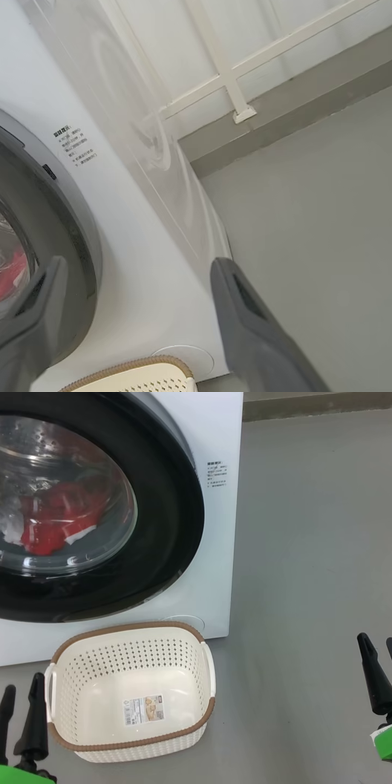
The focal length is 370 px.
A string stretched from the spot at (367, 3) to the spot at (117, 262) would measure four feet.
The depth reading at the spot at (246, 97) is five feet.
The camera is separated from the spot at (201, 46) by four feet.
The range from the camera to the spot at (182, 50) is four feet.
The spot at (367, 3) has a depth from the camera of four feet.
